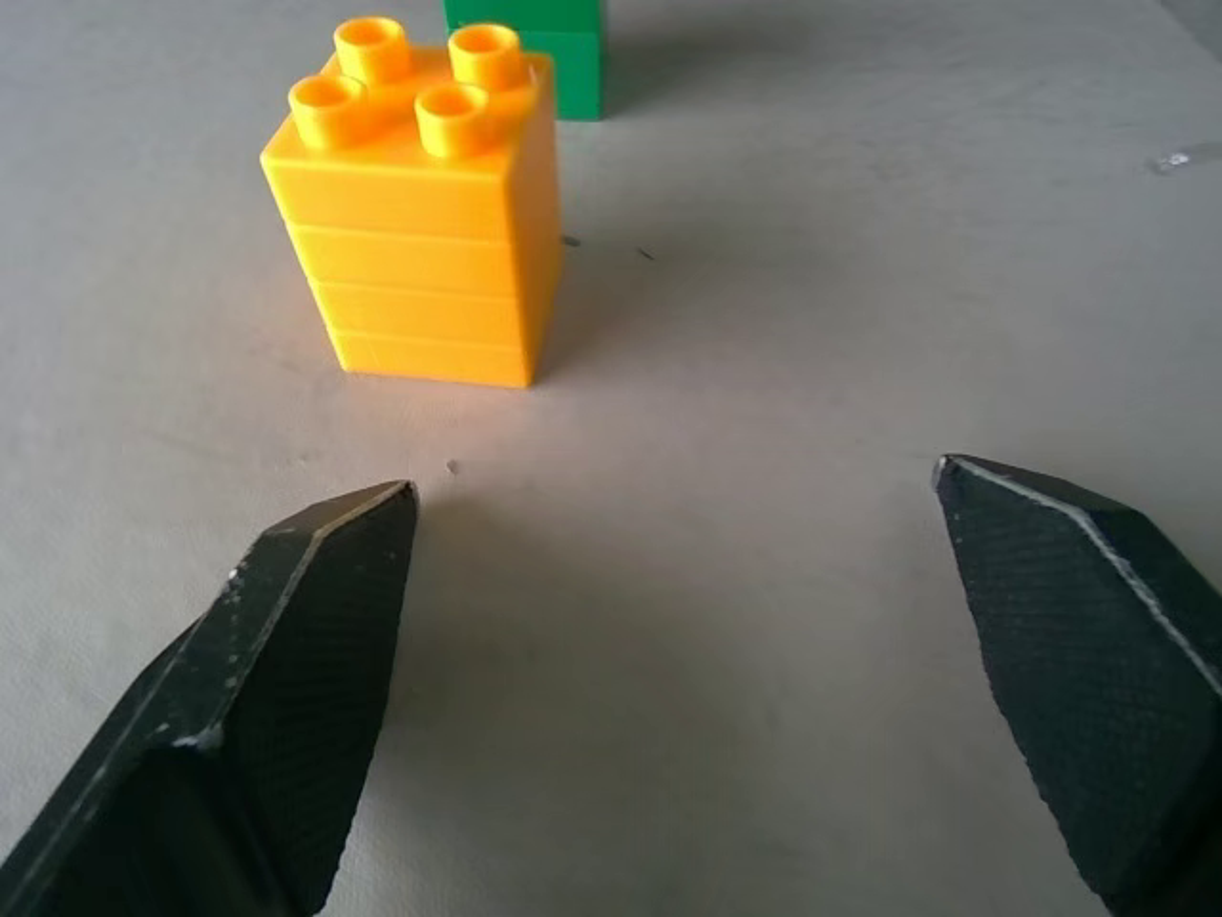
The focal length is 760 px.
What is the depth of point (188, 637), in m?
0.06
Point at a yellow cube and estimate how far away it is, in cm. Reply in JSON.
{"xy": [419, 201], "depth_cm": 9.6}
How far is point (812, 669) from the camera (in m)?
0.09
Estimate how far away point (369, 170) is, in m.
0.09
